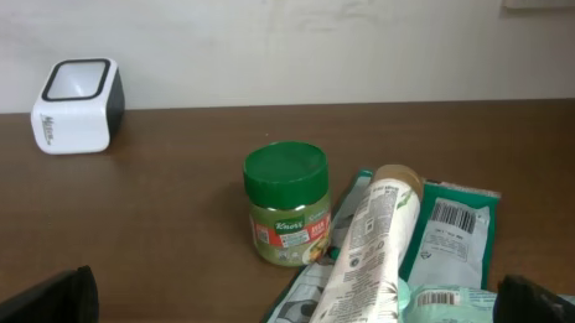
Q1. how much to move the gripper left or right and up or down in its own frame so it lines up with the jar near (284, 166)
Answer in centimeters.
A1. 0.2 centimeters left, 6.6 centimeters down

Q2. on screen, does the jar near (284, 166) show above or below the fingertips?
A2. above

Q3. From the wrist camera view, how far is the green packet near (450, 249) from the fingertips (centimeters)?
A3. 27.2 centimeters

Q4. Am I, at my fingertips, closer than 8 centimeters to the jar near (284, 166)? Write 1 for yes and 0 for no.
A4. 0

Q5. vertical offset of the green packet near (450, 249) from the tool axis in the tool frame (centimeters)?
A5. 13.9 centimeters down

